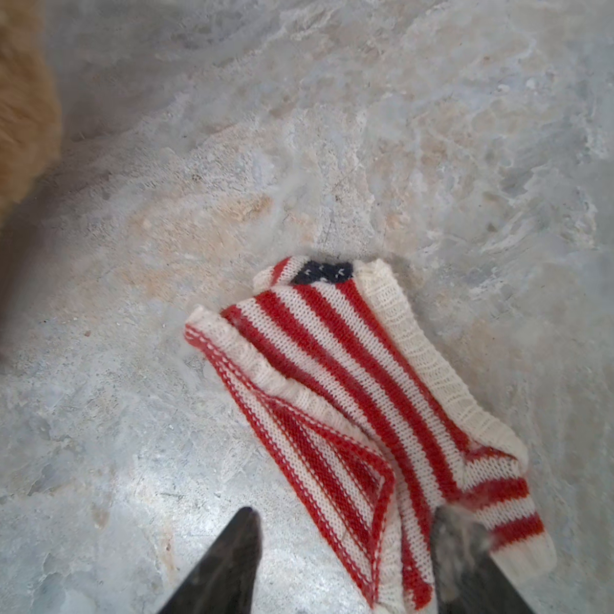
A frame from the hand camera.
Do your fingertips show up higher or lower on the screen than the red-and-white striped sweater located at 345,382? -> lower
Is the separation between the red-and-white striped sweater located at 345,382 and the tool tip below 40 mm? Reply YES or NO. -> NO
